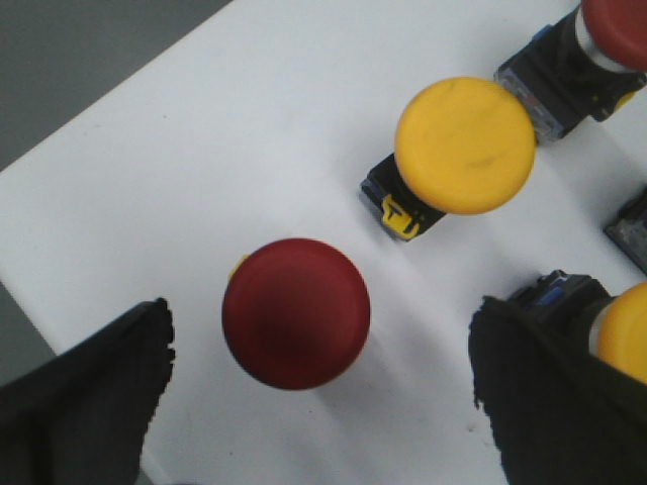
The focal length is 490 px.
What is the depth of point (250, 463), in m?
0.19
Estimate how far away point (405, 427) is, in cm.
19.6
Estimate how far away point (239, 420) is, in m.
0.19
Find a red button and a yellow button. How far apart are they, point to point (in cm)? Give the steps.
Red button: at (295, 312), depth ~ 12.7 cm
Yellow button: at (464, 143), depth ~ 13.5 cm
Offset in the image plane ~ 6.3 cm
Depth offset = 13.5 - 12.7 = 0.8 cm
Straight-line distance = sqrt(offset in the image plane**2 + depth offset**2) = sqrt(6.3**2 + 0.8**2) = 6.4 cm
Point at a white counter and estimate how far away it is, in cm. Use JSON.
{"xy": [201, 182], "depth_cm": 20.6}
